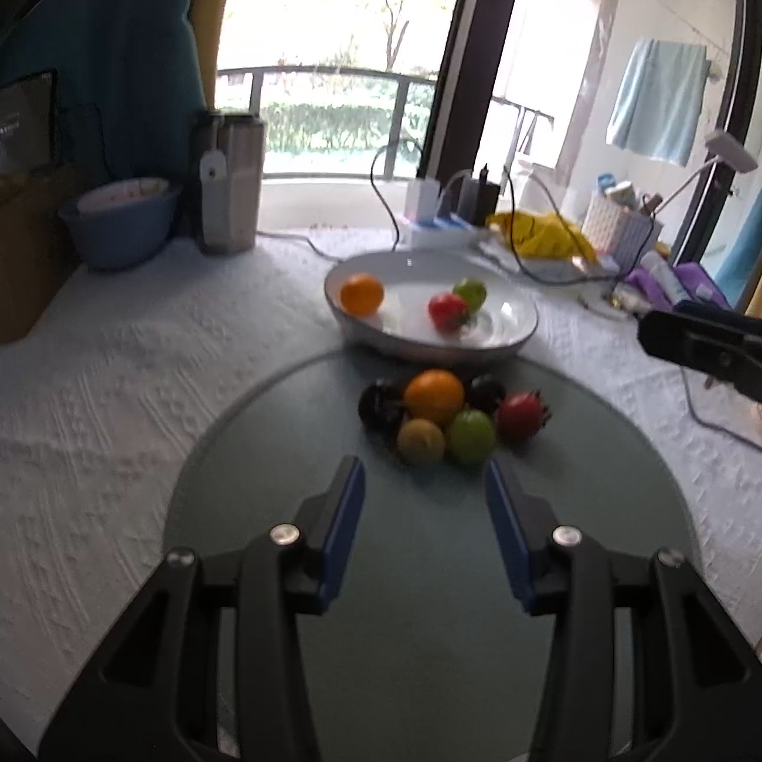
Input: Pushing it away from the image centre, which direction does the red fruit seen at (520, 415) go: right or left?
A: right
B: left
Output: A
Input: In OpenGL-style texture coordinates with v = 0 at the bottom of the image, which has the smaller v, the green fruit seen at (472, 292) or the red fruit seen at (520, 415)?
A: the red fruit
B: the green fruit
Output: A
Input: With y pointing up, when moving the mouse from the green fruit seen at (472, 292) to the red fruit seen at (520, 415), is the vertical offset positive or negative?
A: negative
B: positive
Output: A
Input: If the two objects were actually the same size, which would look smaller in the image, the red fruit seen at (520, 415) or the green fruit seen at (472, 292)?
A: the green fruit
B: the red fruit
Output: A
